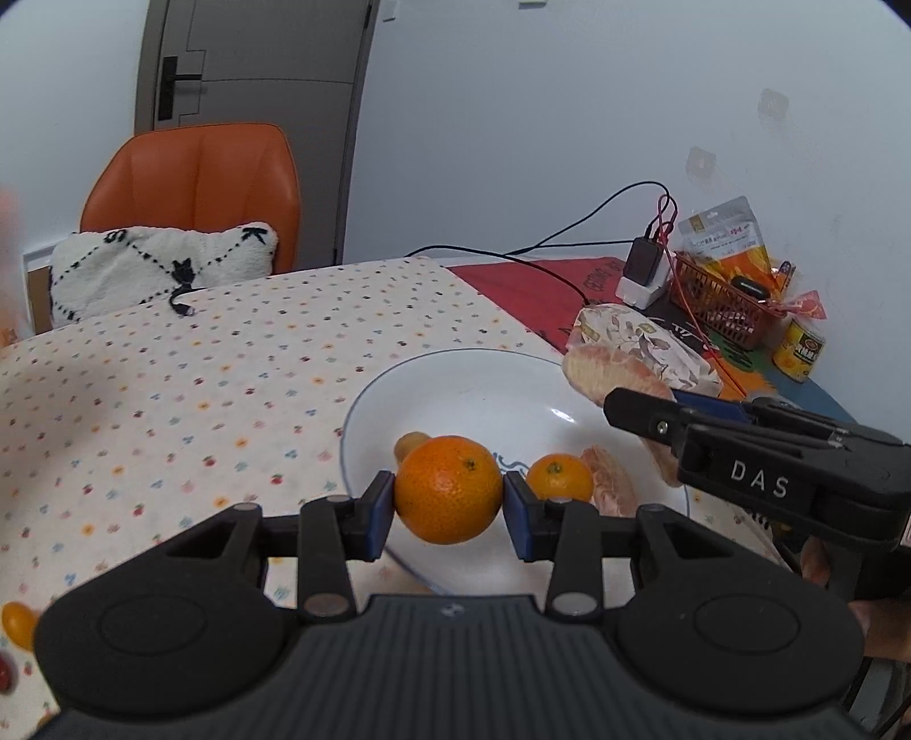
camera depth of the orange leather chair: 68 cm
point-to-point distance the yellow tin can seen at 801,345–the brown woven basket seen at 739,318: 12 cm
